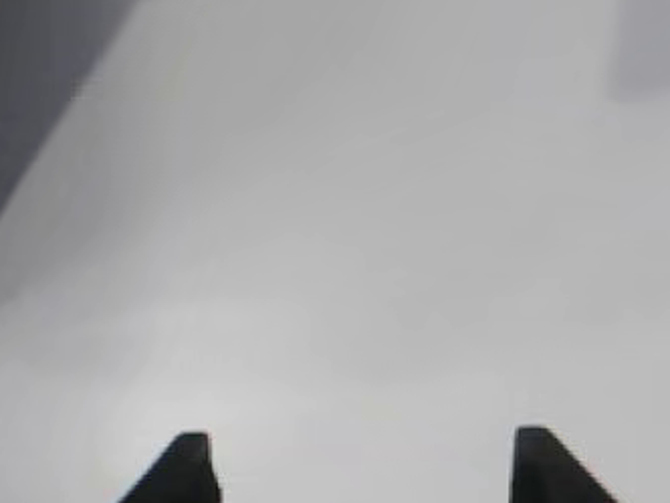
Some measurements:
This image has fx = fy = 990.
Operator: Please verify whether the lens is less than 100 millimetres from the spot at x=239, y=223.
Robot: no
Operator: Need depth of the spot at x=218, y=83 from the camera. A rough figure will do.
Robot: Around 201 millimetres.
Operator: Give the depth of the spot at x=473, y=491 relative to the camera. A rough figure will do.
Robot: 212 millimetres from the camera.
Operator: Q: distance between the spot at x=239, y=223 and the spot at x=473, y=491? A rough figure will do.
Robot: roughly 77 millimetres
